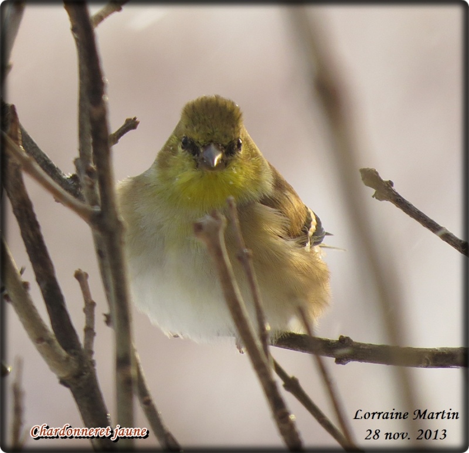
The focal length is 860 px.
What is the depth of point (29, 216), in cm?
22.6
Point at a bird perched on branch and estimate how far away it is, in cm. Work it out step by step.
Pixel: (207, 189)
Edge pixels: (182, 110), (274, 338)
Span in pixels = sqrt((274 - 182)**2 + (338 - 110)**2) = 246 px
Physical span ~ 8.7 cm
Distance from the camera = focal length * physical span / span in pixels = 860 * 8.7 / 246 = 30.4 cm
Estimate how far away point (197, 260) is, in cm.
29.1
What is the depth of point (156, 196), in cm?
30.8
